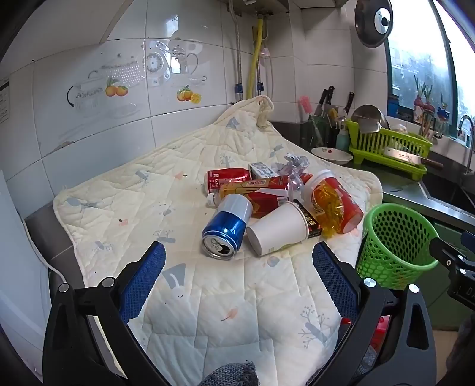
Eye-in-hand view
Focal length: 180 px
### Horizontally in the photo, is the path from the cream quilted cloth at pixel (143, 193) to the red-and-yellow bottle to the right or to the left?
right

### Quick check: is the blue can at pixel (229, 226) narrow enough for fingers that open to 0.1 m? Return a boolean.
True

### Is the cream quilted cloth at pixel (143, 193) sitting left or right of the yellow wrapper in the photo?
left

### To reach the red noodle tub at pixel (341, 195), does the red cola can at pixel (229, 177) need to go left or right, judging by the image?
right

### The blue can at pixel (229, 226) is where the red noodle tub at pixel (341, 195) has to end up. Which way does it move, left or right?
left

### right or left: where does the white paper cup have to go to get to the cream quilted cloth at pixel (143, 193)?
left

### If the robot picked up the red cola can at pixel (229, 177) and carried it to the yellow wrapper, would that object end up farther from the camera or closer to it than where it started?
closer

